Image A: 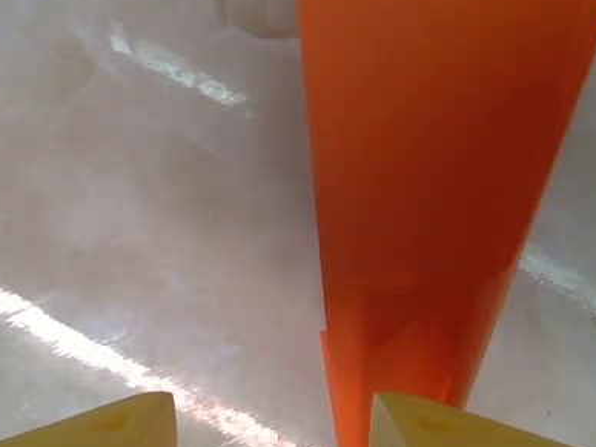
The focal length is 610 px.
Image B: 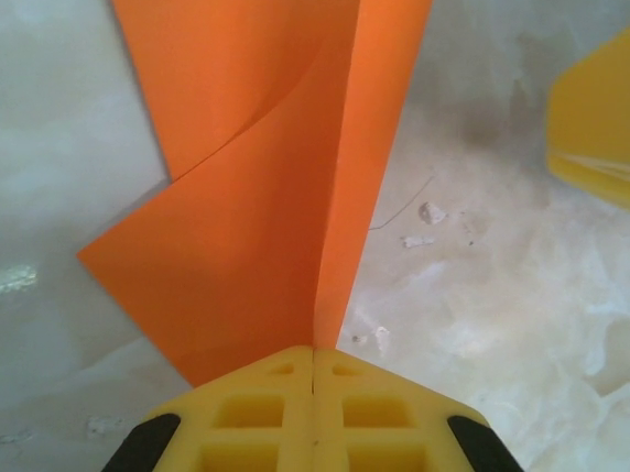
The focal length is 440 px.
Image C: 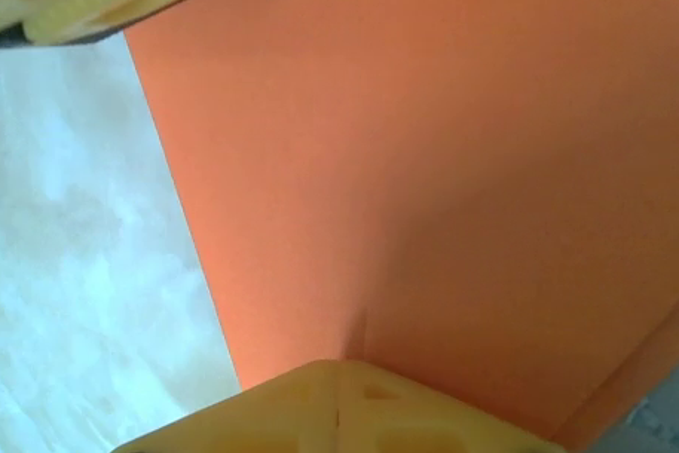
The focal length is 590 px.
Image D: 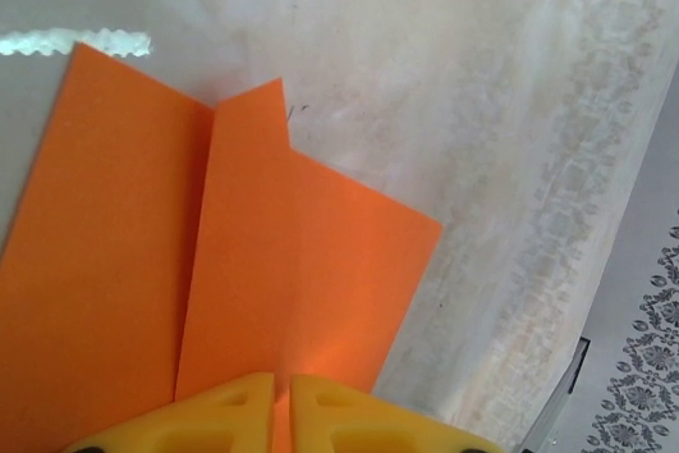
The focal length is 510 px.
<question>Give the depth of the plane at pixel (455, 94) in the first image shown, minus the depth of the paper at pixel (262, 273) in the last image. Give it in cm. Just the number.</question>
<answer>6.2</answer>
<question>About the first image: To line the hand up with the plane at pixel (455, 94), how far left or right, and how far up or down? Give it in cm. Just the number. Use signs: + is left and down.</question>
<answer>-4.4, -3.1</answer>
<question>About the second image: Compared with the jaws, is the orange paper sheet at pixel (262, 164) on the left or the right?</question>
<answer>left</answer>
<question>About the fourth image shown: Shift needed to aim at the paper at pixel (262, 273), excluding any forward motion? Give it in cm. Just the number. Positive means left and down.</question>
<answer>0.3, -2.7</answer>
